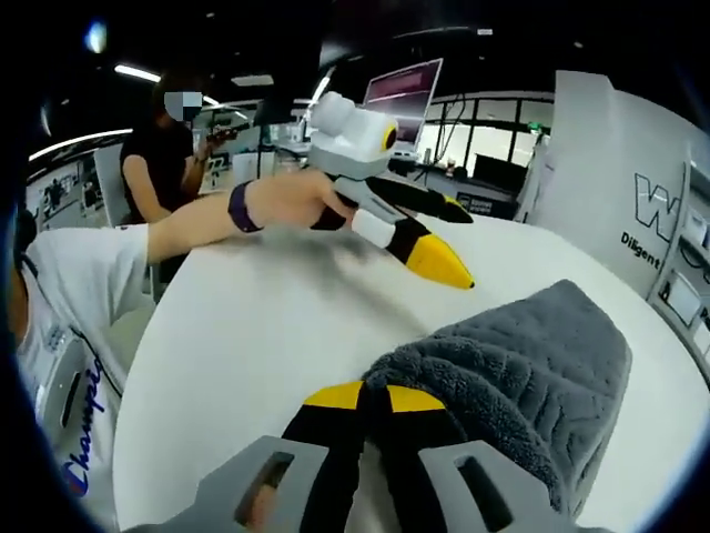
[request] Depth to the point at x=487, y=240, please.
Options: 8.2 in | 17.4 in
[reply] 17.4 in
[request] Pick the farther one: the point at x=520, y=131 or the point at x=190, y=257.
Options: the point at x=520, y=131 | the point at x=190, y=257
[reply] the point at x=520, y=131
[request] In this photo, does the point at x=281, y=312 lie less than 4 in from the point the shot was taken from?
Options: Yes | No
[reply] No
